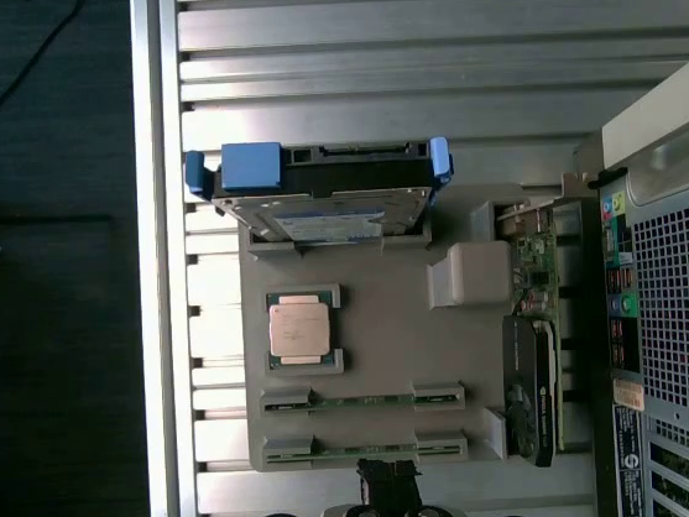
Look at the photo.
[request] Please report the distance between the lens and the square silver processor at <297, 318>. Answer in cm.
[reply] 35.0cm
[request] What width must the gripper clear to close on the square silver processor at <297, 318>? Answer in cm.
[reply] 4.3cm
